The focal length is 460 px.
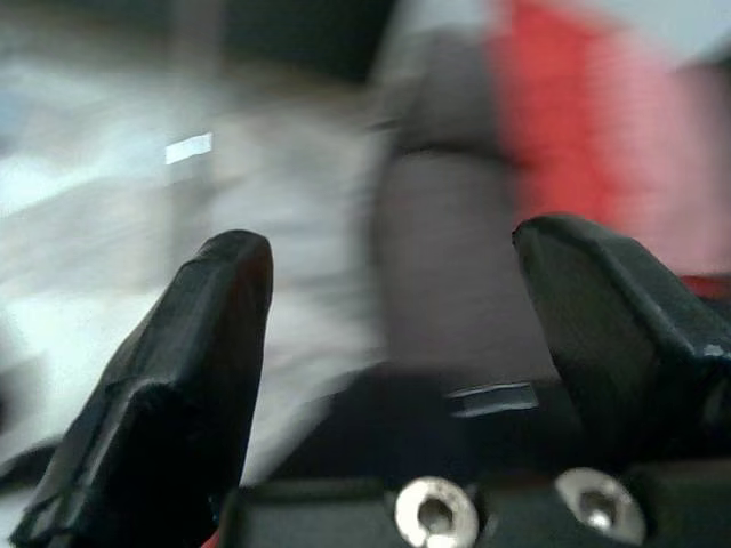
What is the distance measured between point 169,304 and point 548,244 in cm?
6.6

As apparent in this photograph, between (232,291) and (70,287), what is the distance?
970 mm

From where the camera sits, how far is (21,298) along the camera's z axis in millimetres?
839

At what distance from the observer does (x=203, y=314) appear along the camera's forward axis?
2.50 inches

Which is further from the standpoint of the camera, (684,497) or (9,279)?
(9,279)

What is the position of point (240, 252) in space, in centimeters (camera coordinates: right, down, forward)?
(-2.2, -0.3, 8.0)

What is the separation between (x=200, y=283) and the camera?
6.9 cm

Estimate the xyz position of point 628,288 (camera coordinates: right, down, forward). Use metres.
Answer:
(0.037, 0.003, 0.065)

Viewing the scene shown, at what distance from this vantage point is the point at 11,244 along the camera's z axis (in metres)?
0.89

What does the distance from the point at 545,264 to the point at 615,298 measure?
2.2 cm

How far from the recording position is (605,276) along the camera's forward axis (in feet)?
0.23

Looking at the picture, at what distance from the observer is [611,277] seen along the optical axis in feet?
0.22

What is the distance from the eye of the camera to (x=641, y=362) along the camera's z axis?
62mm

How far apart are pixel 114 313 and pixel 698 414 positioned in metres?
0.96

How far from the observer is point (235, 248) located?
81 millimetres

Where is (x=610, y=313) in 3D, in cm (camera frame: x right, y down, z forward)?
(3.6, 0.7, 6.7)

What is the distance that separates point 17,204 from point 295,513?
1164 mm

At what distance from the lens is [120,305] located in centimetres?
87.5

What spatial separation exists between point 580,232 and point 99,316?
946mm
